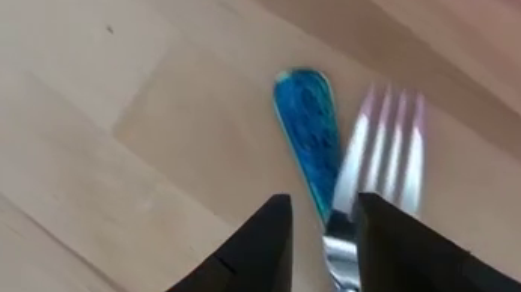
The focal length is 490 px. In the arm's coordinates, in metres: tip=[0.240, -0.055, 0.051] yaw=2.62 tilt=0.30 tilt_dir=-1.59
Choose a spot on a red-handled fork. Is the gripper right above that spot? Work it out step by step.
Red-handled fork: at (384, 157)
Spot straight below the gripper: (338, 169)
Offset right in the image ≈ 0.015 m
Offset up in the image ≈ 0.005 m
Image right, in the arm's axes = (cos(yaw), sin(yaw)) = (cos(2.62), sin(2.62)) = (-0.867, 0.498)
Image up, in the arm's axes = (-sin(yaw), cos(yaw)) = (-0.498, -0.867)
Move = offset right × image right + offset up × image up = 0.015 × (-0.867, 0.498) + 0.005 × (-0.498, -0.867) = (-0.015, 0.003) m
Goal = tip + move = (0.240, -0.055) + (-0.015, 0.003) = (0.225, -0.052) m
Distance to move = √((-0.015)² + 0.003²) = 0.015 m
Lined up (within 0.02 m)? 0.015 < 0.02, so yes
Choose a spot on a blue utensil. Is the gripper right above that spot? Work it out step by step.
Blue utensil: at (309, 122)
Spot straight below the gripper: (338, 169)
Offset right in the image ≈ -0.010 m
Offset up in the image ≈ 0.015 m
Image right, in the arm's axes = (cos(yaw), sin(yaw)) = (cos(2.62), sin(2.62)) = (-0.867, 0.498)
Image up, in the arm's axes = (-sin(yaw), cos(yaw)) = (-0.498, -0.867)
Move = offset right × image right + offset up × image up = -0.010 × (-0.867, 0.498) + 0.015 × (-0.498, -0.867) = (0.001, -0.018) m
Goal = tip + move = (0.240, -0.055) + (0.001, -0.018) = (0.241, -0.073) m
Distance to move = √(0.001² + (-0.018)²) = 0.018 m
Lined up (within 0.02 m)? 0.018 < 0.02, so yes
